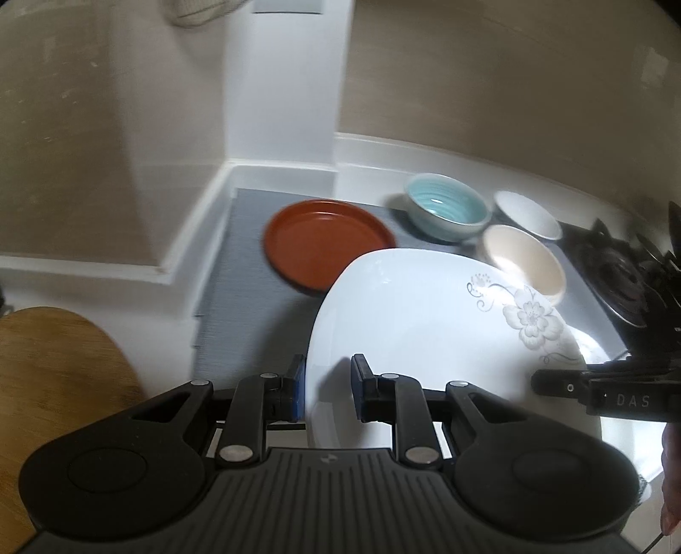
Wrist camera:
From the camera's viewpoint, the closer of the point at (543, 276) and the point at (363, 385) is the point at (363, 385).
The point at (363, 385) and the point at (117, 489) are 9cm apart.
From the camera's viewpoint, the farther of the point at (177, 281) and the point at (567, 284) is the point at (567, 284).
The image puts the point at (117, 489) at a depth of 4cm.
